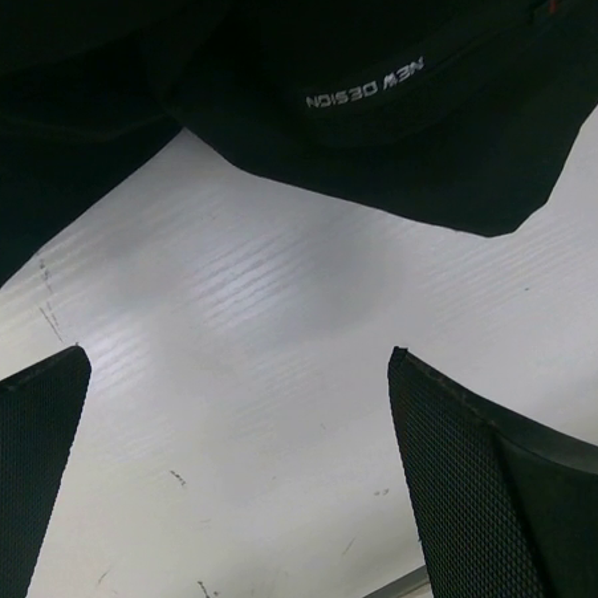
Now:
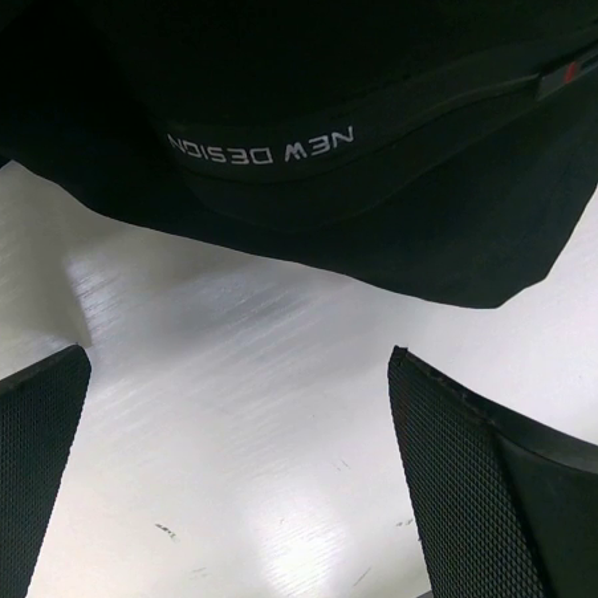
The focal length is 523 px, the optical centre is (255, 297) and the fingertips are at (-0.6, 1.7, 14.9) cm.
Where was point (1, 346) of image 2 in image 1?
[64, 305]
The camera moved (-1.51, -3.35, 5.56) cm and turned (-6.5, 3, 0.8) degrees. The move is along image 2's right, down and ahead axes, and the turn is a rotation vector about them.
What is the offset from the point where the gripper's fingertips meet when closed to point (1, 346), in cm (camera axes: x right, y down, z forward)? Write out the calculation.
In image 1: (64, 305)
Lens distortion: small
Without the rotation = (64, 305) rotated by (6.5, -3, -0.8) degrees = (31, 248)
Shift in y = 248 - 346 = -98 px
Pixels from centre = 248 - 297 = -49 px
Depth = (focal length * move down - pixels from centre * move ahead) / shift = (523 * (-3.35) - (-49) * 5.56) / (-98) = (-1752.05 - (-272.44)) / (-98) = -1479.61 / (-98) = 15.1 cm
Right of the camera = (x - centre x) * depth / focal length = (1 - 255) * 15.1 / 523 = -7.3 cm
Down from the camera = (y - centre y) * depth / focal length = (346 - 297) * 15.1 / 523 = 1.4 cm
From the fingertips = (right, down, depth) - fingertips = (-7.3, 1.4, 15.1) - (-0.6, 1.7, 14.9) = (-6.7, -0.3, 0.2) cm
Would closing now pinch that exact spot? no
